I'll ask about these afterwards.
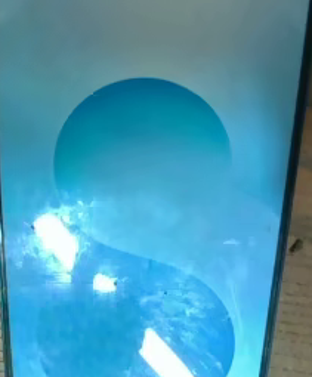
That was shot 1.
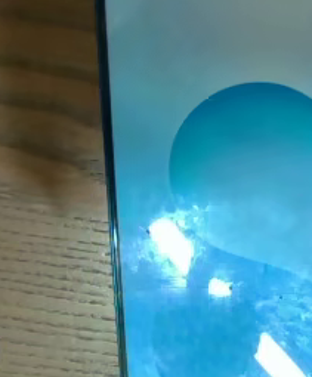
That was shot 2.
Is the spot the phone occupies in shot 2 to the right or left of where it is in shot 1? right
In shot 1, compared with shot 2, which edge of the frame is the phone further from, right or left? right
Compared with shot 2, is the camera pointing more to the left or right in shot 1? right
